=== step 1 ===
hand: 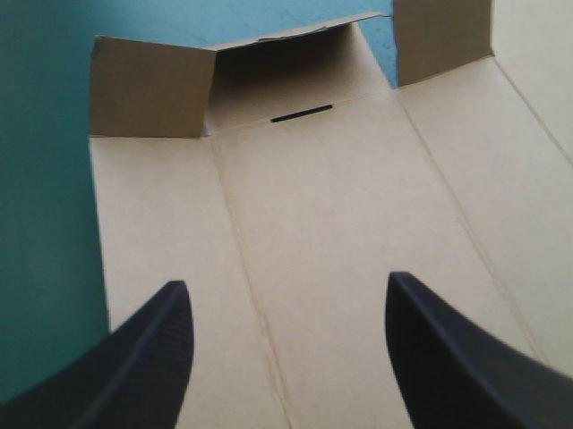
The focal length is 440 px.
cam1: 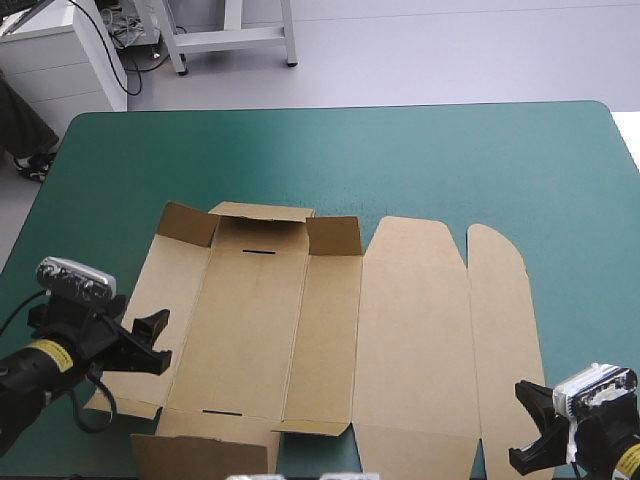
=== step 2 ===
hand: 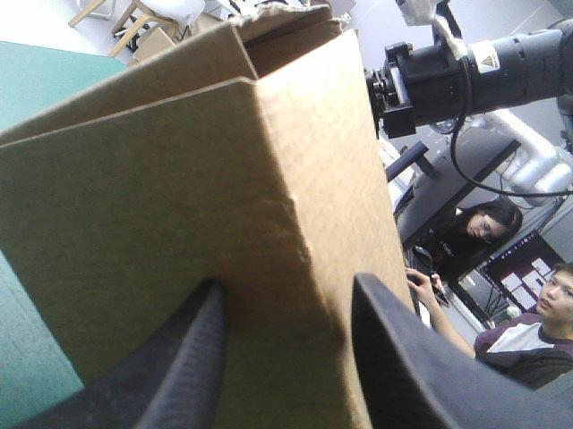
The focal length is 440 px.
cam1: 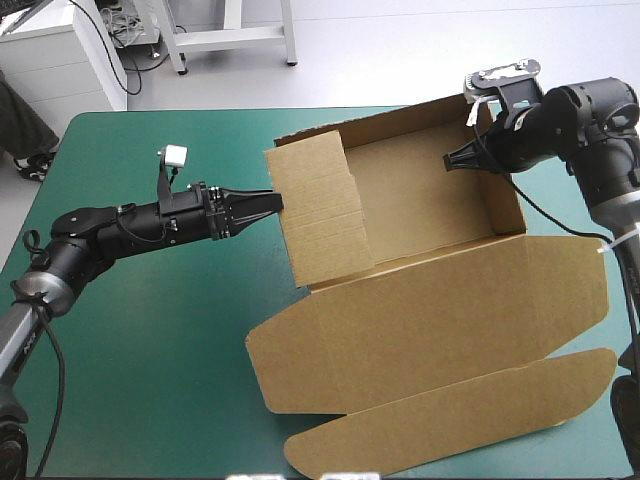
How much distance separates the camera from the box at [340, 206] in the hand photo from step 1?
~36.3cm
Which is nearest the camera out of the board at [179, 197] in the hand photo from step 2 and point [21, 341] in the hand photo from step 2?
the board at [179, 197] in the hand photo from step 2
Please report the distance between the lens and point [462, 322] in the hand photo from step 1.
~9.0cm
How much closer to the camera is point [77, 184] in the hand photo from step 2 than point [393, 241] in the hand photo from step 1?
23.0cm
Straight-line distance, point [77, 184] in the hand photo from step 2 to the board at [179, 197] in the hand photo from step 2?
~2.9cm
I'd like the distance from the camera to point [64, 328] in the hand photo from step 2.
~14.2cm
